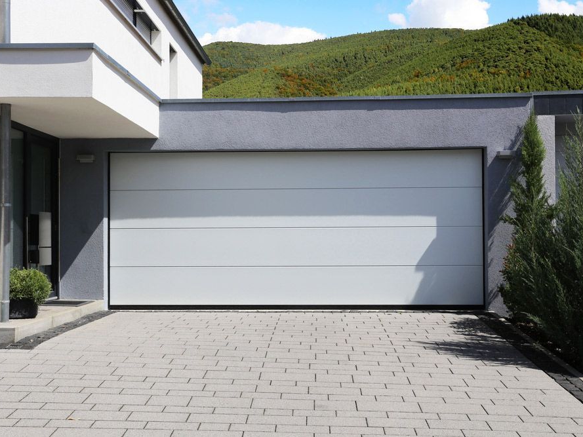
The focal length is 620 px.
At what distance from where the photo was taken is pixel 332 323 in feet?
26.1

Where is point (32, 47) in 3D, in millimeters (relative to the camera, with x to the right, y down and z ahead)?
(-2671, -1765, 6383)

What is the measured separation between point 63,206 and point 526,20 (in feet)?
110

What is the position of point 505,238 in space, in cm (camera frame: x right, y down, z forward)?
(303, 28, 881)

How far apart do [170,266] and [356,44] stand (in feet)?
170

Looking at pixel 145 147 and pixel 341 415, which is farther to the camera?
pixel 145 147

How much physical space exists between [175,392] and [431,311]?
4.95 m

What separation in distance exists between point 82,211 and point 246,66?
169ft

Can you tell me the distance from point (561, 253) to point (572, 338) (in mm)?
804

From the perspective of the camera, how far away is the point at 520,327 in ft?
25.6

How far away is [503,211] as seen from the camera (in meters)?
8.83

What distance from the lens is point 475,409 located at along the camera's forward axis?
450cm

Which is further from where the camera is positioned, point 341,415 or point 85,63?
point 85,63

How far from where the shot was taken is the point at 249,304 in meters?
9.08

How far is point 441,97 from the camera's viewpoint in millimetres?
8794

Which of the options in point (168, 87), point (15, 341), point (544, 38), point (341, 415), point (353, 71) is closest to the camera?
point (341, 415)

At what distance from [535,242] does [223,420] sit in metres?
3.87

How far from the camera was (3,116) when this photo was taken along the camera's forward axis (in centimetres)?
675

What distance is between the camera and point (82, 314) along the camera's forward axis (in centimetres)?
827

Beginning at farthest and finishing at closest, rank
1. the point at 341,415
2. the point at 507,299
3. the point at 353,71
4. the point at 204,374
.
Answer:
the point at 353,71 > the point at 507,299 > the point at 204,374 > the point at 341,415

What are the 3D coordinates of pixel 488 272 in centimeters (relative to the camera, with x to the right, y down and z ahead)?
(279, 76, 881)

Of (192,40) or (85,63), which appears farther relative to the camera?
(192,40)

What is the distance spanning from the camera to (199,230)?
9070 millimetres
